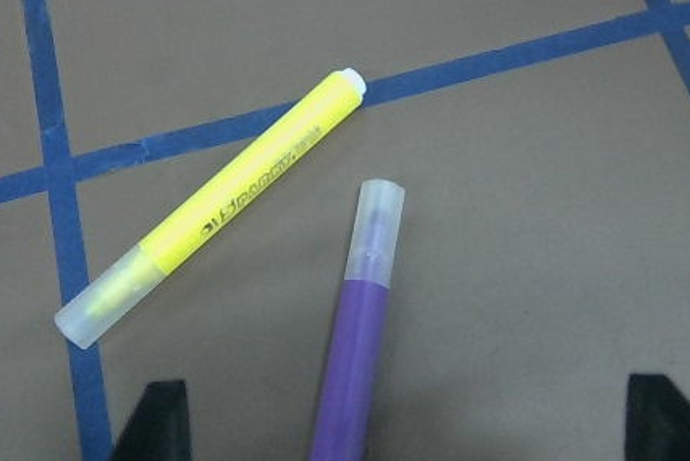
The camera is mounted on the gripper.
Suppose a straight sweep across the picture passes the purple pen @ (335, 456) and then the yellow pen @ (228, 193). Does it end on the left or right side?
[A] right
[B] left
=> B
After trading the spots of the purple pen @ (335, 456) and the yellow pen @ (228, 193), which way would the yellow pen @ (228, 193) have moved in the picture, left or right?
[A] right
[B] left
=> A
